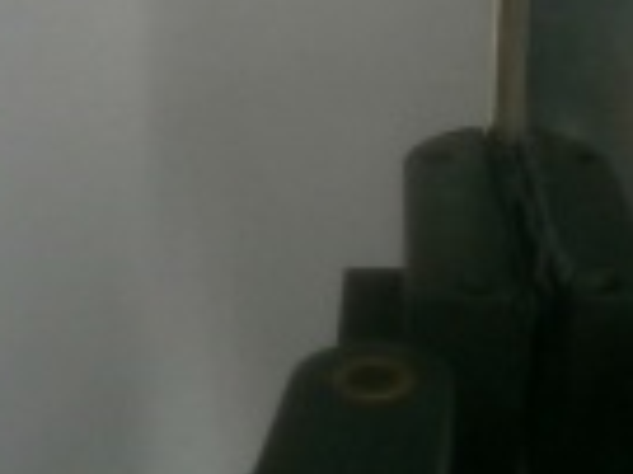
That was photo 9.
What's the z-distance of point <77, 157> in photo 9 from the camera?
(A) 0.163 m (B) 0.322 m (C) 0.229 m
A
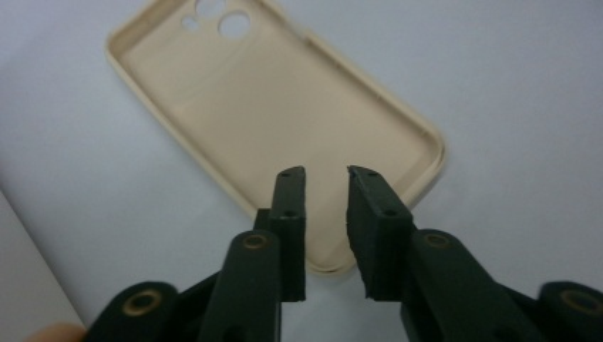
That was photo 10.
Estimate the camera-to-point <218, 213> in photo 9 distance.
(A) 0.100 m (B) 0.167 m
B
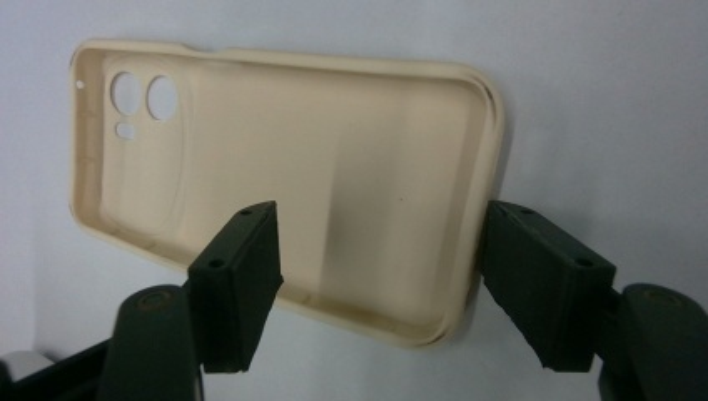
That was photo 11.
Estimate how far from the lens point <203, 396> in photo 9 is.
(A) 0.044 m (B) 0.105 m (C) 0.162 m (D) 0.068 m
C
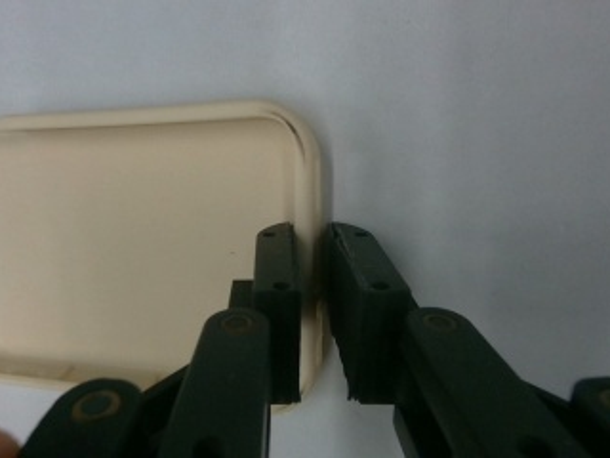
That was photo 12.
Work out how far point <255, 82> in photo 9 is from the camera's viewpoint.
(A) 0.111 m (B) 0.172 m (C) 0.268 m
B
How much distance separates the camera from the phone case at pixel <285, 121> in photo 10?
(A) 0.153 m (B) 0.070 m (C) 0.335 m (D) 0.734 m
A
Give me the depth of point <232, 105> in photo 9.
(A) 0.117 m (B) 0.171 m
B
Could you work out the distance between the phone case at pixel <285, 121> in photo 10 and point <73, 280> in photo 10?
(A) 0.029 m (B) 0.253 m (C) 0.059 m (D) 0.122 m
D
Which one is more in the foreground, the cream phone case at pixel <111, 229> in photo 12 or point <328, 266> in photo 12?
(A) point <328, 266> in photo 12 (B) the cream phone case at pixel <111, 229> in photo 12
A
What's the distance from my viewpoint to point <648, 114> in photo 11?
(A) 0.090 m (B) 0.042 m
A
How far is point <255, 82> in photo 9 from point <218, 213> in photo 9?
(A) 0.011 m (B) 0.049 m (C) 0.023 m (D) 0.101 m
C
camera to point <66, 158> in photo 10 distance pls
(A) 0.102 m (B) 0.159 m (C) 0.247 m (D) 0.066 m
B
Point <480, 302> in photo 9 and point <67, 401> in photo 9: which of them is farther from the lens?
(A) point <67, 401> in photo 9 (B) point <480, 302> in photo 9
A
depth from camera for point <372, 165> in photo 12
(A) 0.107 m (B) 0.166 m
A
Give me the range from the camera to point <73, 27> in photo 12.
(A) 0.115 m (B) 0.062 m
A
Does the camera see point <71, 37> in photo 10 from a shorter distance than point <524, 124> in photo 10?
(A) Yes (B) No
B
